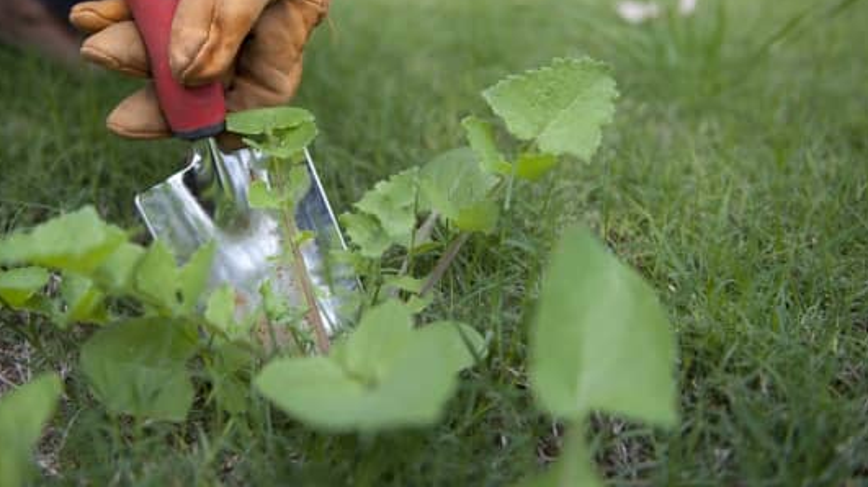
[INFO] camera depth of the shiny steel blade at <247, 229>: 55.5 cm
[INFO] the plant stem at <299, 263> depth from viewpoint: 49.1 cm
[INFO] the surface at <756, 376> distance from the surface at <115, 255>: 24.7 cm
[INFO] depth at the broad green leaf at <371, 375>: 40.0 cm
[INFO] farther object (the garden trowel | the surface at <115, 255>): The garden trowel
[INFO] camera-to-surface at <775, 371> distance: 45.6 cm
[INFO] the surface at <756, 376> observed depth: 46.6 cm
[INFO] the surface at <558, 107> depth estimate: 48.4 cm
